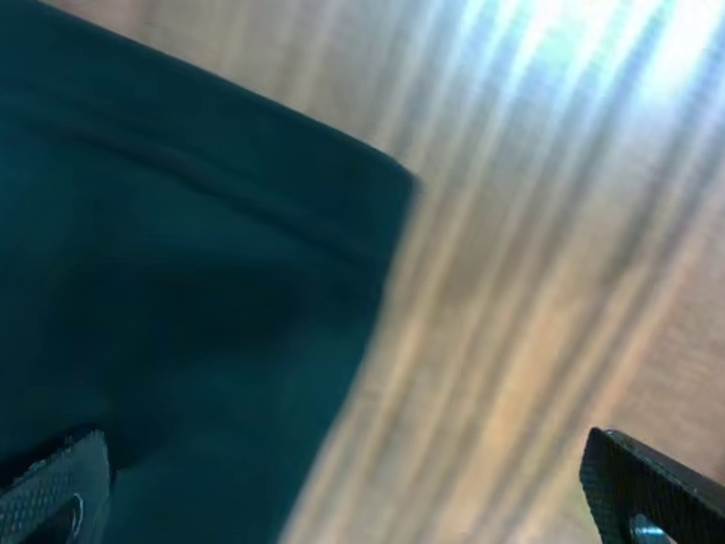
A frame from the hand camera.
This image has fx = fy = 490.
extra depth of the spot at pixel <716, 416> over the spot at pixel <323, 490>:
29 millimeters.
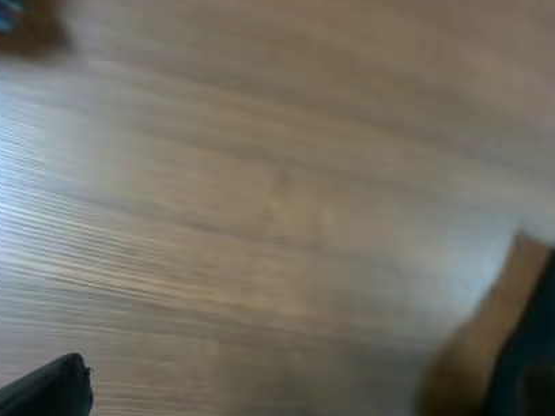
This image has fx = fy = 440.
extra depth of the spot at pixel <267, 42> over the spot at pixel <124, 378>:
43 millimeters.
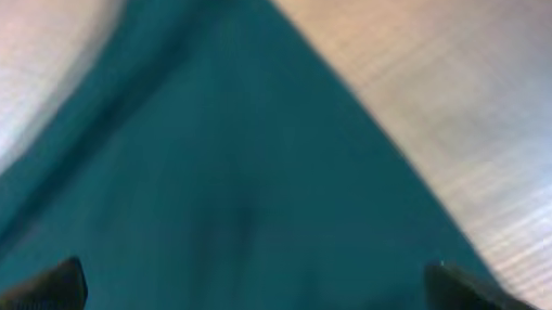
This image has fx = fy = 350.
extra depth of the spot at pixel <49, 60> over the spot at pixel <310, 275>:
51 millimeters.
